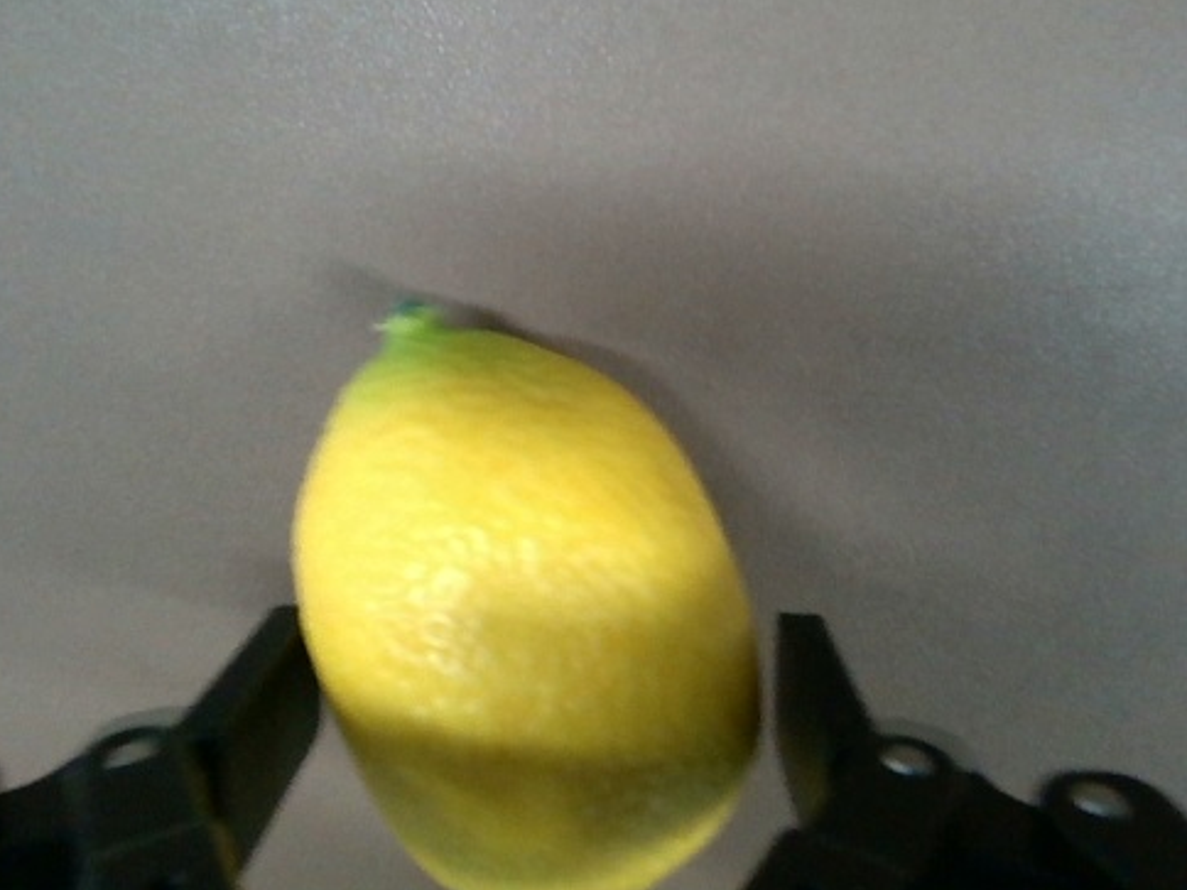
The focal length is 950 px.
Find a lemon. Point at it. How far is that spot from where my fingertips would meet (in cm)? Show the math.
Where the fingertips would meet: pixel (548, 673), depth: about 16.4 cm
Lemon: pixel (528, 623), depth: about 11.6 cm
Ahead = object depth - fingertip depth = 11.6 - 16.4 = -4.8 cm
Right of the fingertips: about 0.1 cm
Down from the fingertips: about -2.5 cm
Total distance = sqrt(ahead^2 + right^2 + down^2) = sqrt((-4.8)^2 + 0.1^2 + (-2.5)^2) = 5.4 cm
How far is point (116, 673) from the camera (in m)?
0.179
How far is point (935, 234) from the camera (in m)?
0.159
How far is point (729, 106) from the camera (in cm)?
15.6
